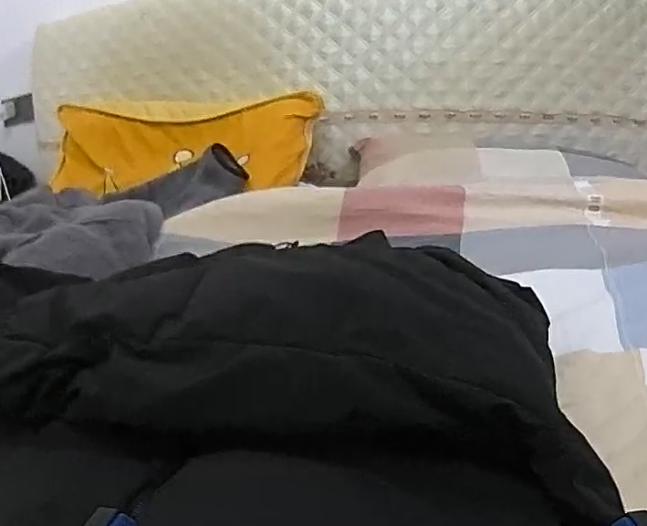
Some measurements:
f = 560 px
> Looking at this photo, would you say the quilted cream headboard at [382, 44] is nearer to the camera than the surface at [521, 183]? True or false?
false
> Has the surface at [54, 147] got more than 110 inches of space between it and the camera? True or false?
false
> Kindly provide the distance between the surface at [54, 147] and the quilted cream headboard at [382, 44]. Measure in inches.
It comes to 33.3 inches.
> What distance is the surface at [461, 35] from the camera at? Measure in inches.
Somewhere near 43.6 inches.
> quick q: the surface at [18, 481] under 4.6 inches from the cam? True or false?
false
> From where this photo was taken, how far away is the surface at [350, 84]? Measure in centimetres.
I'd estimate 117.7 centimetres.
